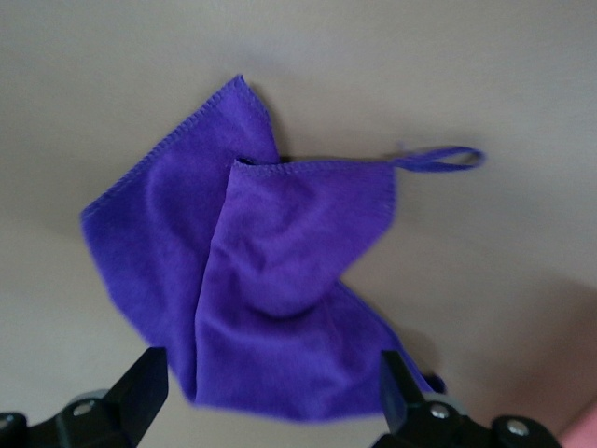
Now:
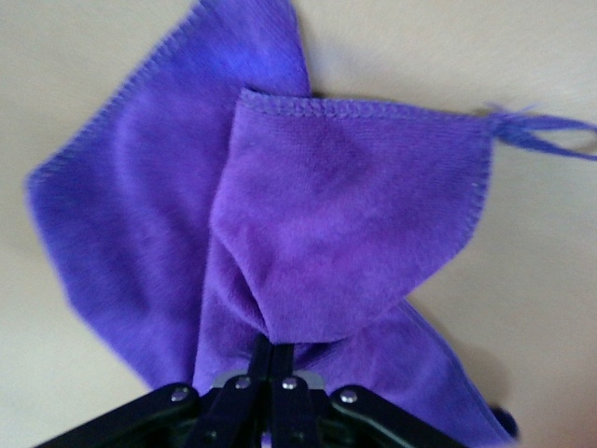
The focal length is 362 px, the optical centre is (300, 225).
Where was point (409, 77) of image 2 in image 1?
[341, 132]
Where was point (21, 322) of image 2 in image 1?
[67, 316]
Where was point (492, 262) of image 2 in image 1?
[412, 254]
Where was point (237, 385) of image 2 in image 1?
on the gripper
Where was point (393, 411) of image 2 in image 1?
on the gripper
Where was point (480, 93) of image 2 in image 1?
[388, 141]
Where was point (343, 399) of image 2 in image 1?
on the gripper
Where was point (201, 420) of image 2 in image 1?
on the gripper
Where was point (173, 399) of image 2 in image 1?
on the gripper
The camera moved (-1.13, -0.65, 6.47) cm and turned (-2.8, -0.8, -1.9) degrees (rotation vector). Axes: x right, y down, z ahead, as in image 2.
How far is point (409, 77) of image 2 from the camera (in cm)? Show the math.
Match in image 1: (341, 132)
Lens distortion: small
Corrected for the turn = (341, 132) rotated by (2.8, 0.8, 1.9) degrees = (350, 114)
Disparity in x = 350 - 409 = -59 px
Pixels from centre = 350 - 300 = 50 px
Depth = (focal length · move right - pixels from centre · move ahead) / disparity = (362 · (-1.13) - 50 · 6.47) / (-59) = (-409.06 - 323.5) / (-59) = -732.56 / (-59) = 12.4 cm
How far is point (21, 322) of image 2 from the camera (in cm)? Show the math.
Match in image 1: (67, 316)
Lens distortion: small
Corrected for the turn = (67, 316) rotated by (2.8, 0.8, 1.9) degrees = (74, 289)
Disparity in x = 74 - 21 = 53 px
Pixels from centre = 74 - 300 = -226 px
Depth = (focal length · move right - pixels from centre · move ahead) / disparity = (362 · (-1.13) - (-226) · 6.47) / 53 = (-409.06 - (-1462.22)) / 53 = 1053.16 / 53 = 19.9 cm
